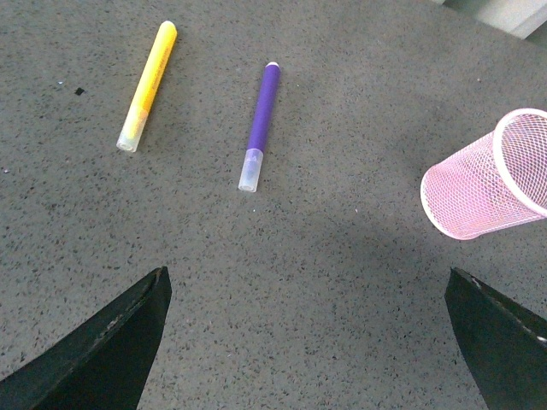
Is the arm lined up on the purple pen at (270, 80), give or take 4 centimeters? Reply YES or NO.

YES.

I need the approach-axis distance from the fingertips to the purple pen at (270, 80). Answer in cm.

I'd say 26.1 centimeters.

